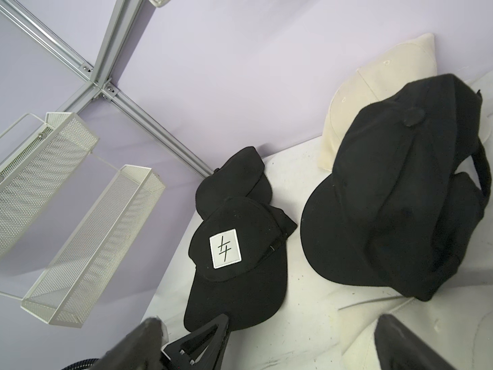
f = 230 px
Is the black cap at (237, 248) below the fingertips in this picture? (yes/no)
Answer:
no
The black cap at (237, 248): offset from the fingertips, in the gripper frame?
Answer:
5.0 centimetres to the left, 14.8 centimetres down, 23.7 centimetres forward
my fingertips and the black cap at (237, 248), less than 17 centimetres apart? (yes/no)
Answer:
no
